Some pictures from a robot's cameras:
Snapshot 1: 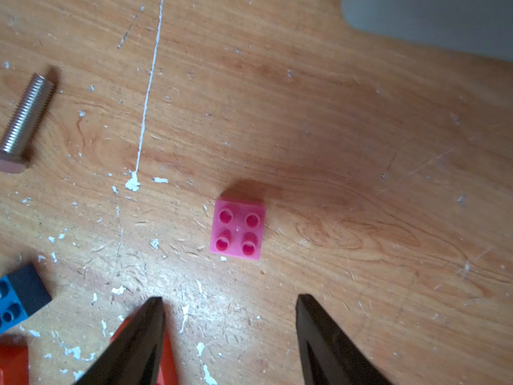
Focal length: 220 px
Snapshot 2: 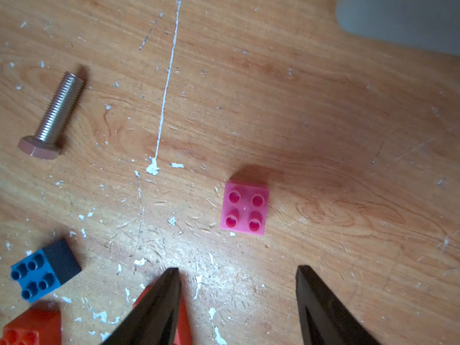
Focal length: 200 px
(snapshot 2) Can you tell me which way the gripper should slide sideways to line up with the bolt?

Left.

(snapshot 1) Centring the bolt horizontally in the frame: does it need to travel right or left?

Right.

